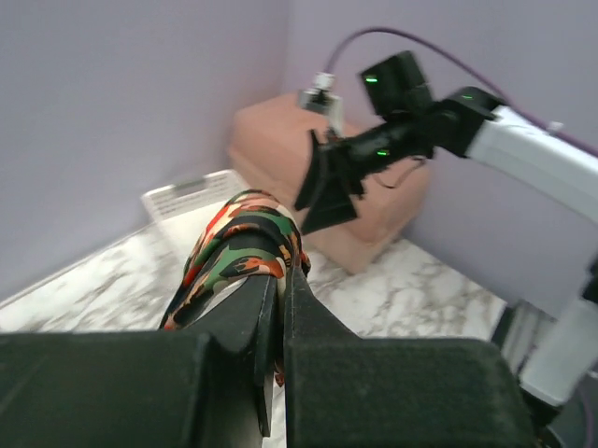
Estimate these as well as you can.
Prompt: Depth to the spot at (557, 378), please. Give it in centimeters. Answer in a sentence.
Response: The z-distance from the camera to the spot at (557, 378) is 48.6 centimeters.

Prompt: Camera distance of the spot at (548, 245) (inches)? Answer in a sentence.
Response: The spot at (548, 245) appears at a camera distance of 28.7 inches.

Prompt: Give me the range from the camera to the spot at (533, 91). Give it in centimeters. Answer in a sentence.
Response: Measured from the camera, the spot at (533, 91) is 61.4 centimeters away.

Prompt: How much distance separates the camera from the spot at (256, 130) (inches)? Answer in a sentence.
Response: In this image, the depth of the spot at (256, 130) is roughly 30.8 inches.

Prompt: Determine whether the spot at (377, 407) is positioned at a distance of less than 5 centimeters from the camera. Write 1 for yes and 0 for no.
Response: 1

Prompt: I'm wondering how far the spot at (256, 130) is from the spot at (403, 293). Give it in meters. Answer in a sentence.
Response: The Euclidean distance from the spot at (403, 293) to the spot at (256, 130) measures 0.473 meters.

